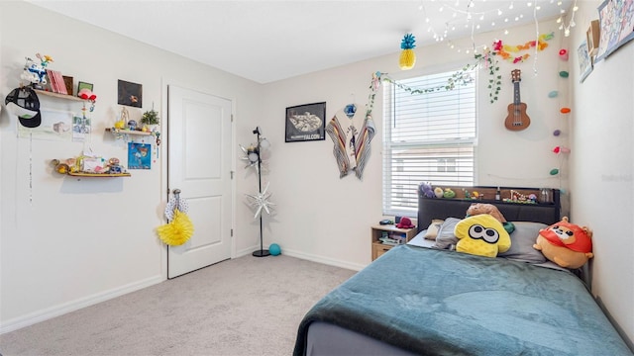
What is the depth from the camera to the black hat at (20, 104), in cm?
213.5
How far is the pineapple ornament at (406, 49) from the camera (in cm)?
264.3
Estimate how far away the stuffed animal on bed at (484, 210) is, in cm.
246.1
